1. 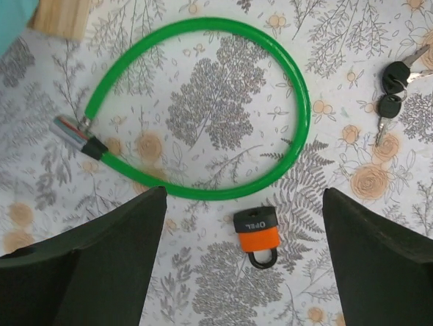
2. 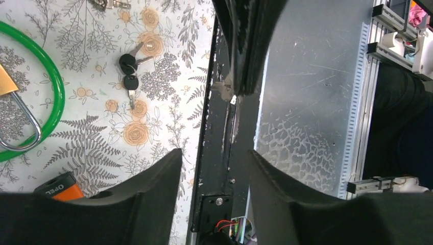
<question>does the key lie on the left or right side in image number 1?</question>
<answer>right</answer>
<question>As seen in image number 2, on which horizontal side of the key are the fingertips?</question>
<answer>right</answer>
